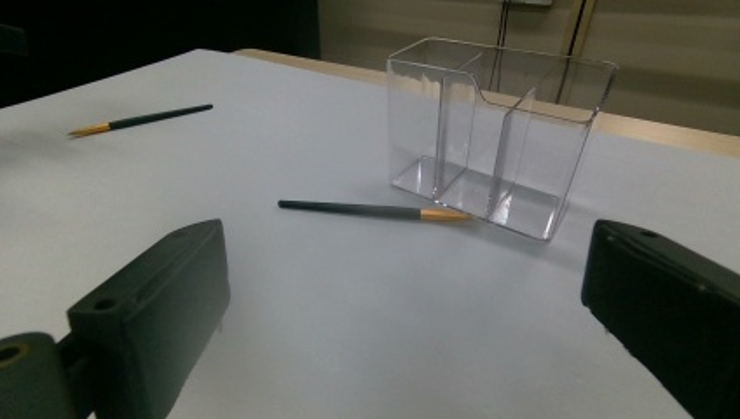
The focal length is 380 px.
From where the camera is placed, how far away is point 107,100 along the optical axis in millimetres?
484

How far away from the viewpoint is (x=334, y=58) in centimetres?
185.9

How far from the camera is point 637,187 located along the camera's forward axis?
0.289 metres

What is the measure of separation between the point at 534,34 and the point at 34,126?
1434mm

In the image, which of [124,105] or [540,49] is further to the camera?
[540,49]

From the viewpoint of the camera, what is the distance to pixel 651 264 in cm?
7.1

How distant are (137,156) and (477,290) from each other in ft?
1.092

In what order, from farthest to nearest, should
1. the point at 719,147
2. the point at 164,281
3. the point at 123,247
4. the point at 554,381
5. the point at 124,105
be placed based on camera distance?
the point at 124,105, the point at 719,147, the point at 123,247, the point at 554,381, the point at 164,281

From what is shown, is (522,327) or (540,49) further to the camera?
(540,49)

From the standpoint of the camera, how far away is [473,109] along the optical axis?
224 mm

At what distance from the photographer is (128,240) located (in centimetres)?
26.6

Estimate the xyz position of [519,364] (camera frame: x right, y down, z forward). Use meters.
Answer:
(0.072, 0.075, 0.182)

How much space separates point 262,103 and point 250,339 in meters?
0.326

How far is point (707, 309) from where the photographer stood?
0.062 m

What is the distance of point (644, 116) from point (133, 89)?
1.511m

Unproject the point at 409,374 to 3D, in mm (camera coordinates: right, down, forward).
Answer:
(19, 79, 180)

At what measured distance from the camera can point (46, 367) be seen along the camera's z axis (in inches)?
1.95

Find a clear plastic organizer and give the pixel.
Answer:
(496, 131)
